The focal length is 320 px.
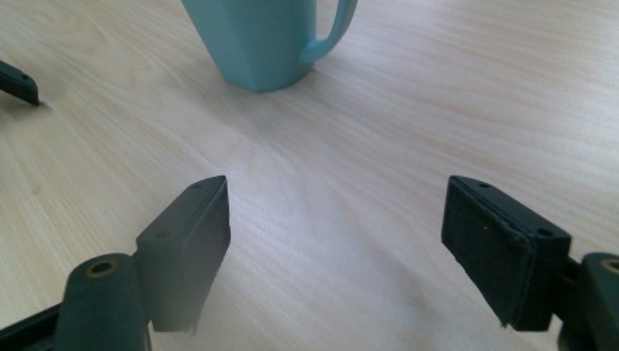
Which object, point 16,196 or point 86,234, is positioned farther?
point 16,196

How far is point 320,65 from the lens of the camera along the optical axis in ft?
0.751

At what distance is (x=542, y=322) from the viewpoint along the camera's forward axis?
69mm

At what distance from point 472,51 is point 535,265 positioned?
0.198m

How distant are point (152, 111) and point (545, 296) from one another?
0.762 ft

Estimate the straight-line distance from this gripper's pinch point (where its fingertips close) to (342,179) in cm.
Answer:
5.9

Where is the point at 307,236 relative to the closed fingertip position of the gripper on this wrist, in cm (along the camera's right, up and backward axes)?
(-1.0, -2.3, -4.1)

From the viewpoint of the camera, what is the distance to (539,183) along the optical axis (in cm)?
15.7

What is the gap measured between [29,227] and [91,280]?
0.535ft

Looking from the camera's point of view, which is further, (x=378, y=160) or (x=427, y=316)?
(x=378, y=160)

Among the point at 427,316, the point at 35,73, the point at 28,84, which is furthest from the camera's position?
the point at 35,73

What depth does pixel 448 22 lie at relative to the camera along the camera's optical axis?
24.3cm

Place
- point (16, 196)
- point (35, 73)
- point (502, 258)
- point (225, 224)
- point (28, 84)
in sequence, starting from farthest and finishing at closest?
point (35, 73) → point (28, 84) → point (16, 196) → point (225, 224) → point (502, 258)

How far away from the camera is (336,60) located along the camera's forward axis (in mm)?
230

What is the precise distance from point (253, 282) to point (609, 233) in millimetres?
160

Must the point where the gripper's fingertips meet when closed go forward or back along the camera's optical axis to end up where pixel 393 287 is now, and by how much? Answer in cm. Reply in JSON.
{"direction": "forward", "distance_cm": 2.3}

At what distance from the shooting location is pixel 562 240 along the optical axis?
6.4 cm

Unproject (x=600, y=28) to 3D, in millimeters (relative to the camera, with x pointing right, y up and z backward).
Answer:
(202, 101, -219)

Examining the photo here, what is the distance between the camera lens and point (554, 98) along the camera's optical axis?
0.188 meters

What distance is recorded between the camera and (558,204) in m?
0.150

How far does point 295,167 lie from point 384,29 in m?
0.144

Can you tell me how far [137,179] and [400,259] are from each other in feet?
0.501

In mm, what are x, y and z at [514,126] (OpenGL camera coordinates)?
(117, 27, -179)

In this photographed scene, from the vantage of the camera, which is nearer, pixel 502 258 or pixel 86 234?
pixel 502 258

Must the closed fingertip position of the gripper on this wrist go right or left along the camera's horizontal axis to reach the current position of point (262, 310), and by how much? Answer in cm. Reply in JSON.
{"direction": "left", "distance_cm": 2.9}

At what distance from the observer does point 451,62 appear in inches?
8.52

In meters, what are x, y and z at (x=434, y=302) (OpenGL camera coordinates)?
(0.052, -0.053, -0.131)
